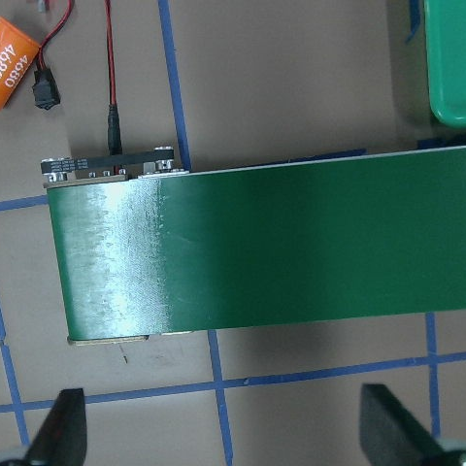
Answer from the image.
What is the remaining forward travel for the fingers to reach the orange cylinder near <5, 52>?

Roughly 28.8 cm ahead of the tips.

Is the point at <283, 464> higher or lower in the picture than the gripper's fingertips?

The point at <283, 464> is lower in the picture.

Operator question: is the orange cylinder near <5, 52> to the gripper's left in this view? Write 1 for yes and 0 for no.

1

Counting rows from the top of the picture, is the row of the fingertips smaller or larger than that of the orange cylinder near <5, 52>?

The row number is larger for the fingertips.

